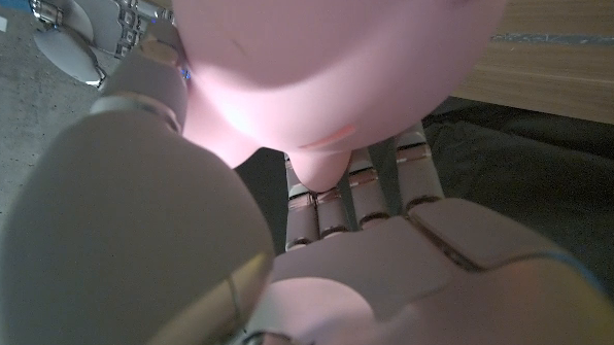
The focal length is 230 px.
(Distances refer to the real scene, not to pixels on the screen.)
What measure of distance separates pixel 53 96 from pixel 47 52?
21.30 inches

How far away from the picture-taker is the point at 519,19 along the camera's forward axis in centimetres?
26.2

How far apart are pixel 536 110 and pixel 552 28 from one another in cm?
27.7

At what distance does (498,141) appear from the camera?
0.509 metres

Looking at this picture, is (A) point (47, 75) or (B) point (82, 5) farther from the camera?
(A) point (47, 75)

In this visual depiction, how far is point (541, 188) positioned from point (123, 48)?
29.68 inches

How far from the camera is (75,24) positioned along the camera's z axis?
277 millimetres

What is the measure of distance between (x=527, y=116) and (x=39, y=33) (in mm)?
788

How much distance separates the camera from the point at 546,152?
465 millimetres

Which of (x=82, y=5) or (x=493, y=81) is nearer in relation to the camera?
(x=82, y=5)

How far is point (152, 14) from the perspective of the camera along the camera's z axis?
1.036ft

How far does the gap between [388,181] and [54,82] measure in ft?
3.104

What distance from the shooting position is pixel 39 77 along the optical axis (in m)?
0.593

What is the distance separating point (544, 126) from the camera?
470 millimetres

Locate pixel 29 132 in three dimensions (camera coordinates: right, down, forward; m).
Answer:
(-0.751, -0.099, 0.604)

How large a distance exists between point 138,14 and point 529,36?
49.3 cm

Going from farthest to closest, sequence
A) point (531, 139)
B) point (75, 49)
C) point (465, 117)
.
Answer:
point (465, 117)
point (531, 139)
point (75, 49)

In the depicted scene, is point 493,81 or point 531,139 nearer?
point 493,81

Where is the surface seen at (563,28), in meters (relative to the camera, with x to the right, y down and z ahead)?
(0.270, -0.139, 0.255)

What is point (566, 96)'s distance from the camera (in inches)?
15.07

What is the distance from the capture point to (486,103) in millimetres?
524

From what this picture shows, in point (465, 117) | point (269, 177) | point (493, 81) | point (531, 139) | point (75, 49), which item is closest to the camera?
point (75, 49)

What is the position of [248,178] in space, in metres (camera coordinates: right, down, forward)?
(-0.249, 0.026, 0.968)
